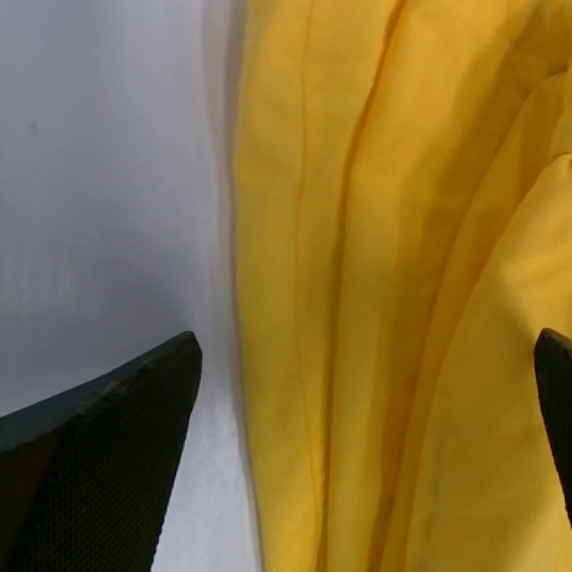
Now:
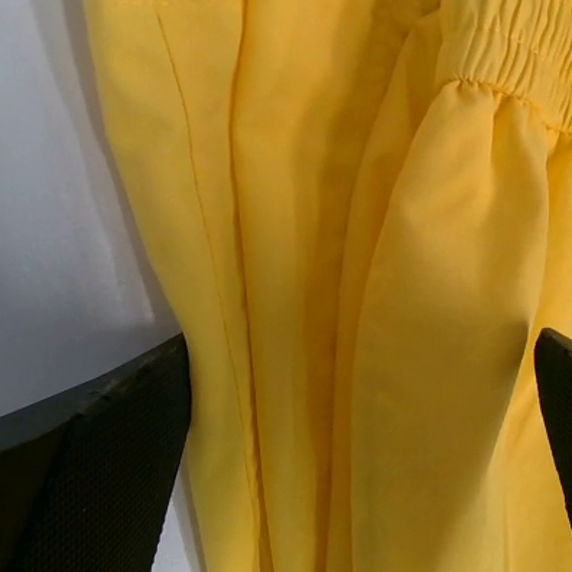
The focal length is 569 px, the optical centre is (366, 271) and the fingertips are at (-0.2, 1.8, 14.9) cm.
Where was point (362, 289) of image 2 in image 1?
[450, 335]
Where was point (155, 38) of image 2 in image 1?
[294, 94]
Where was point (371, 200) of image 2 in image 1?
[471, 251]
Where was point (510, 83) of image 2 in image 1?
out of view
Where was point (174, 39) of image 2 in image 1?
[310, 95]
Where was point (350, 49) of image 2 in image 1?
[472, 107]
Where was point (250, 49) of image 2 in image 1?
[378, 106]
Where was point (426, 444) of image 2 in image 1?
[487, 492]
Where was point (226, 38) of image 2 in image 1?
[355, 95]
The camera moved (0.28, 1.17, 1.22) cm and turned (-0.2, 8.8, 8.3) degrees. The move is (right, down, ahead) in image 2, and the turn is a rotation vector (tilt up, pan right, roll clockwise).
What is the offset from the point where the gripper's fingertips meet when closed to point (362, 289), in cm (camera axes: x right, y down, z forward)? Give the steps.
In image 1: (450, 335)
Lens distortion: small
Corrected for the turn = (450, 335) rotated by (0.2, -8.8, -8.3) degrees = (370, 326)
Parallax in y = 326 − 289 = 37 px
Pixels from centre = 326 − 271 = 55 px
Depth = (focal length × move down − pixels from centre × move ahead) / parallax = (569 × 1.17 − 55 × 1.22) / 37 = (665.73 − 67.1) / 37 = 598.63 / 37 = 16.2 cm
Right of the camera = (x − centre x) × depth / focal length = (362 − 366) × 16.2 / 569 = -0.1 cm
Down from the camera = (y − centre y) × depth / focal length = (289 − 271) × 16.2 / 569 = 0.5 cm
From the fingertips = (right, down, depth) − fingertips = (-0.1, 0.5, 16.2) − (-0.2, 1.8, 14.9) = (0.1, -1.3, 1.3) cm
Between the fingers? no
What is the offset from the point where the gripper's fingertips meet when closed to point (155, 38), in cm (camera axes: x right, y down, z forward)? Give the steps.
In image 1: (294, 94)
Lens distortion: small
Corrected for the turn = (294, 94) rotated by (0.2, -8.8, -8.3) degrees = (177, 105)
Parallax in y = 105 − 38 = 67 px
Pixels from centre = 105 − 271 = -166 px
Depth = (focal length × move down − pixels from centre × move ahead) / parallax = (569 × 1.17 − (-166) × 1.22) / 67 = (665.73 − (-202.52)) / 67 = 868.25 / 67 = 13.0 cm
Right of the camera = (x − centre x) × depth / focal length = (155 − 366) × 13.0 / 569 = -4.8 cm
Down from the camera = (y − centre y) × depth / focal length = (38 − 271) × 13.0 / 569 = -5.3 cm
From the fingertips = (right, down, depth) − fingertips = (-4.8, -5.3, 13.0) − (-0.2, 1.8, 14.9) = (-4.6, -7.1, -1.9) cm
Between the fingers? no
